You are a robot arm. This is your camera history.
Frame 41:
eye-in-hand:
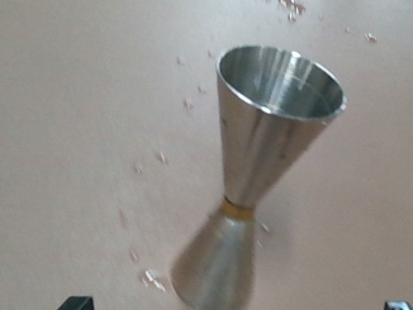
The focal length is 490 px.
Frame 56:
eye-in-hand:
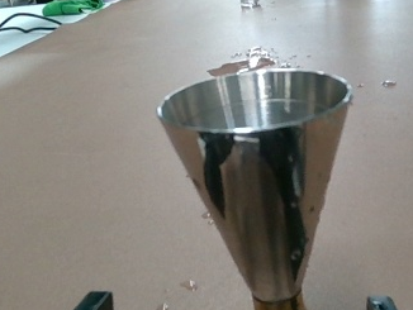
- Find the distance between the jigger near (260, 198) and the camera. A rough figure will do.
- roughly 110 millimetres
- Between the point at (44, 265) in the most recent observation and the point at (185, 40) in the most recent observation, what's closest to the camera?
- the point at (44, 265) in the most recent observation
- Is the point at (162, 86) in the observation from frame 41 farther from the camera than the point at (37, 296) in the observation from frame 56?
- yes
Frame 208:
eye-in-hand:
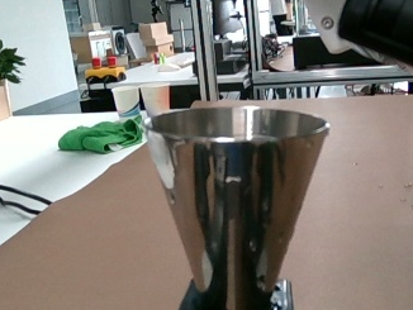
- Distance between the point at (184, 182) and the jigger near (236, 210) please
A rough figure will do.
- roughly 12 millimetres
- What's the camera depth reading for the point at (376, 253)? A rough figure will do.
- roughly 467 millimetres
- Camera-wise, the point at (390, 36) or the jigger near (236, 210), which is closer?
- the jigger near (236, 210)
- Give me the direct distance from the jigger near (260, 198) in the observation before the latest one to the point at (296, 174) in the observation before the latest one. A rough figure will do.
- roughly 10 millimetres
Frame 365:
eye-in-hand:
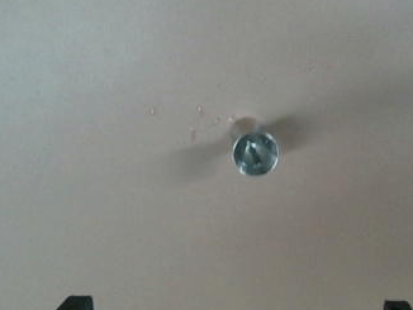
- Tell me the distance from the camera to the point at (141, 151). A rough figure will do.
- roughly 624 millimetres
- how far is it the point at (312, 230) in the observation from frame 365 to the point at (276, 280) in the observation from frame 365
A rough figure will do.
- roughly 84 millimetres
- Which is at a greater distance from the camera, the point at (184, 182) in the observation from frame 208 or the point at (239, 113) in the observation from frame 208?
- the point at (239, 113) in the observation from frame 208
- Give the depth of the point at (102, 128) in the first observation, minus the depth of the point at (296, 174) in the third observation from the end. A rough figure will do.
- 207 millimetres
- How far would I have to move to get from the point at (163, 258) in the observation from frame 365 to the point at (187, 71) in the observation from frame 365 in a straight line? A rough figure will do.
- roughly 246 millimetres
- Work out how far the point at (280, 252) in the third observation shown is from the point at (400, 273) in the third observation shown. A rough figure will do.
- roughly 361 millimetres
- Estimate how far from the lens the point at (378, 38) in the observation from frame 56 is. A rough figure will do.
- roughly 665 millimetres
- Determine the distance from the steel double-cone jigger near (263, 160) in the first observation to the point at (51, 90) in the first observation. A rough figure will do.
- roughly 206 millimetres
